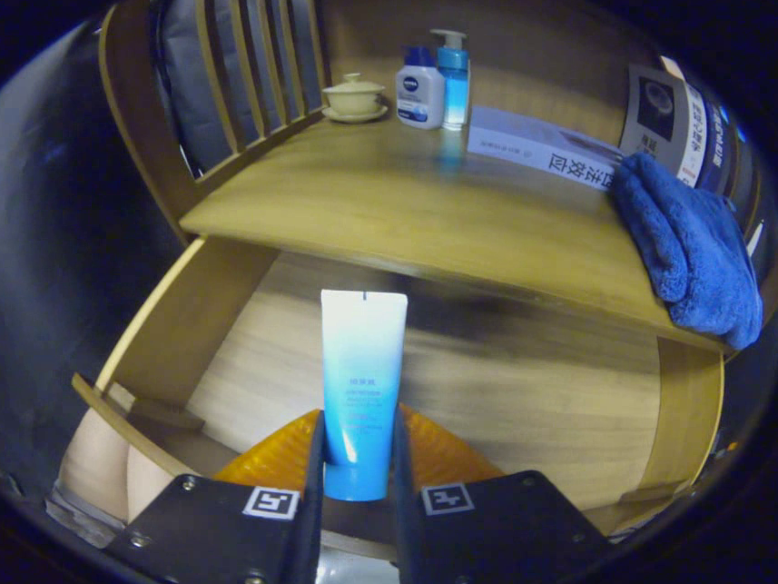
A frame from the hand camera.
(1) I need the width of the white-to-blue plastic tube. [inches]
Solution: 1.3 inches, roughly.
